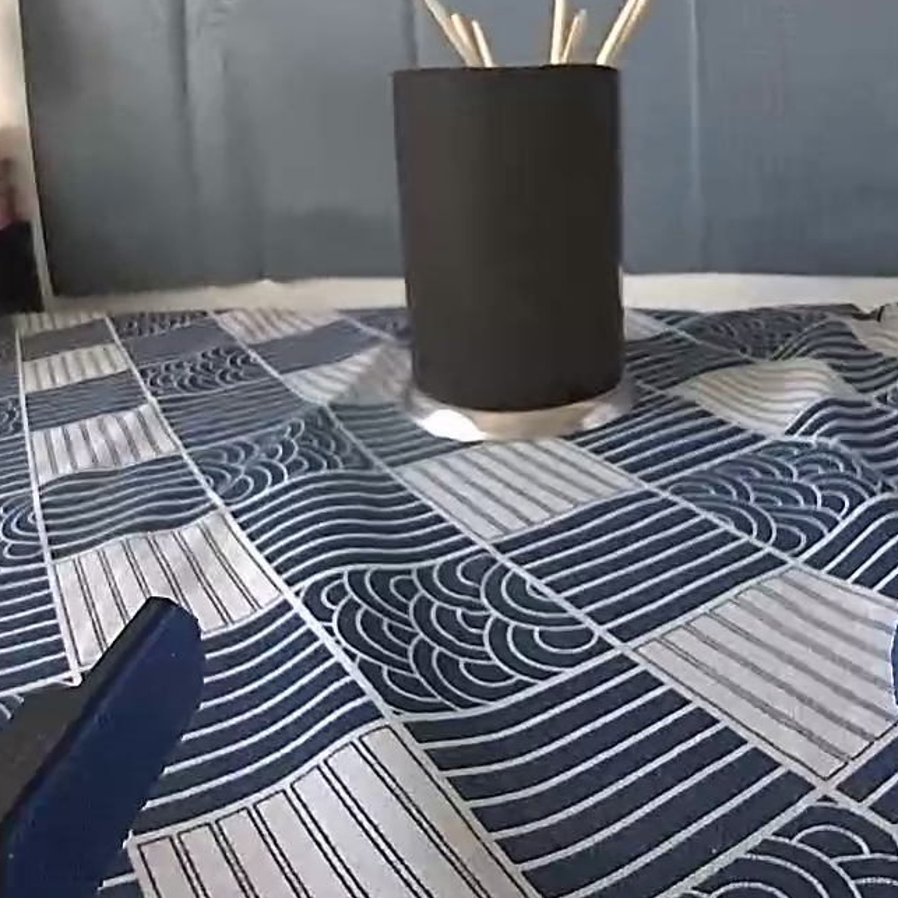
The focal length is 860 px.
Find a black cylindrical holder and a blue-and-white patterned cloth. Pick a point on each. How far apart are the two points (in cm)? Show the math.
Black cylindrical holder: pixel (511, 175), depth ≈ 34.8 cm
Blue-and-white patterned cloth: pixel (550, 887), depth ≈ 15.6 cm
Difference across the image ≈ 18.7 cm
Depth difference = 34.8 − 15.6 = 19.2 cm
Straight-line distance = √(difference across the image² + depth difference²) = √(18.7² + 19.2²) = 26.8 cm
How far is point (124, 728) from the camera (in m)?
0.09
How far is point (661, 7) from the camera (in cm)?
56.3
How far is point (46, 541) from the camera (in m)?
0.29
